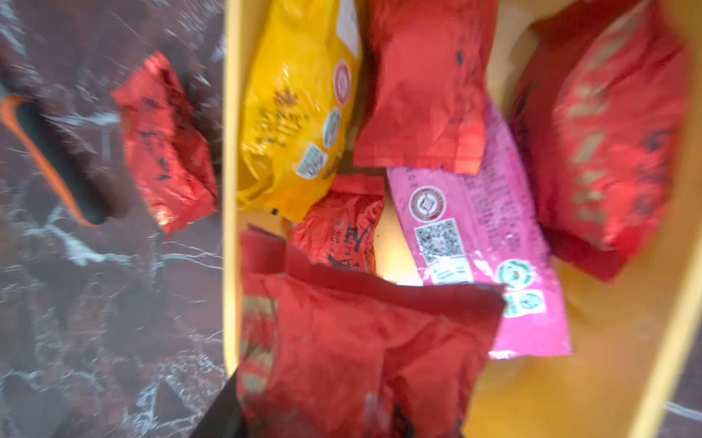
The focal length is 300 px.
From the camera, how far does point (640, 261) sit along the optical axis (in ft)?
0.384

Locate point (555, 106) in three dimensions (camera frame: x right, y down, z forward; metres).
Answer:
(0.074, -0.039, 0.115)

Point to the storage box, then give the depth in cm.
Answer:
(589, 400), 13.7 cm

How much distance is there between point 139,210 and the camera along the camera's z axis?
0.704 feet

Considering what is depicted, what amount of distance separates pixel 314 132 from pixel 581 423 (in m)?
0.156

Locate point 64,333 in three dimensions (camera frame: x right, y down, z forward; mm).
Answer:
(-266, 99, 261)

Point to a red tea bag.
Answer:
(356, 345)

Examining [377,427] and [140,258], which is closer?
[377,427]

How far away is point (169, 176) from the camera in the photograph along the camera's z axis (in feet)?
0.525

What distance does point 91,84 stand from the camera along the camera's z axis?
7.76 inches

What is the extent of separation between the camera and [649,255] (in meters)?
0.114

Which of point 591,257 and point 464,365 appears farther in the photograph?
point 591,257

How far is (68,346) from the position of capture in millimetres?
264

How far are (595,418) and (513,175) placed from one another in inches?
3.73

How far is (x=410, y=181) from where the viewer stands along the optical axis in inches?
5.50

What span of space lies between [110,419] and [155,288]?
152 millimetres

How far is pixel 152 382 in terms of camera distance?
0.252m

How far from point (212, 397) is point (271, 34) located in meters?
0.254

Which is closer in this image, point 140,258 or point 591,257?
point 591,257
